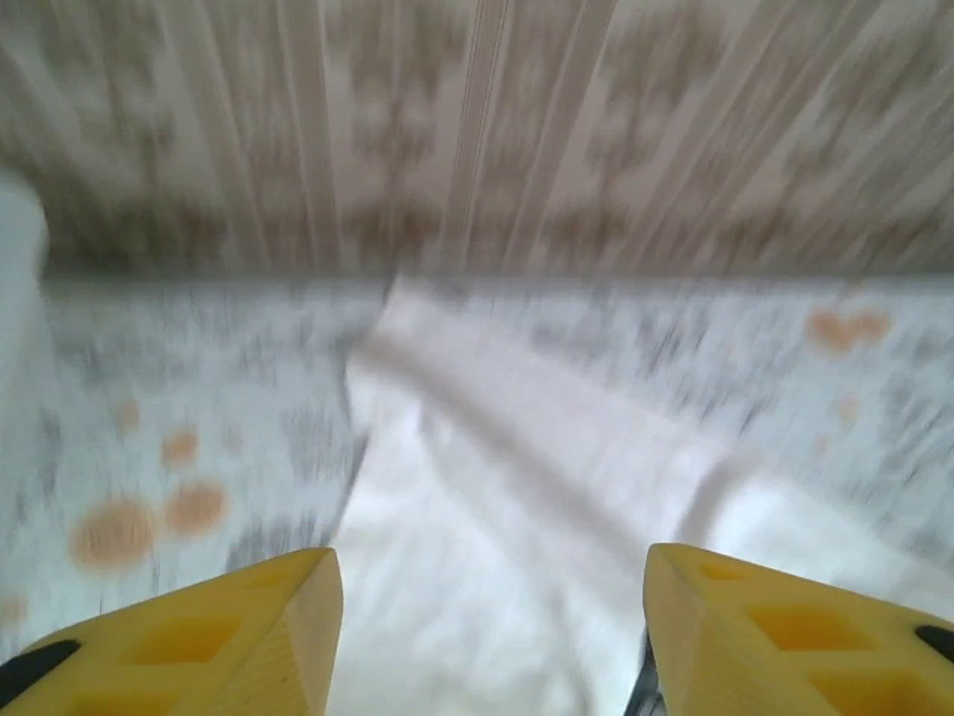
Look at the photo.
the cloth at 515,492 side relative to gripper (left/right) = Right.
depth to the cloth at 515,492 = 351 mm.
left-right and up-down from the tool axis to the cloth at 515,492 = 17 mm right, 154 mm down.
